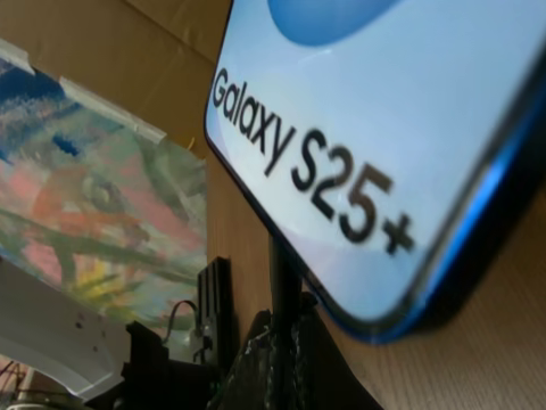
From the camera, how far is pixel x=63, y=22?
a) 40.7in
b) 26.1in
b) 26.1in
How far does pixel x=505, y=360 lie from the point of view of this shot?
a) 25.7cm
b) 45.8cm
a) 25.7cm
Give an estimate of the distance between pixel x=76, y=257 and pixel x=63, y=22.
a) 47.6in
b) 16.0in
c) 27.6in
c) 27.6in
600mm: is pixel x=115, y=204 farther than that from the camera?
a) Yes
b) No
a) Yes
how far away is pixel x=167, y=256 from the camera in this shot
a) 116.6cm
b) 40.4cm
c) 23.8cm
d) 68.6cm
a) 116.6cm
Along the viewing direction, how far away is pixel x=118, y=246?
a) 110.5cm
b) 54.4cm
a) 110.5cm
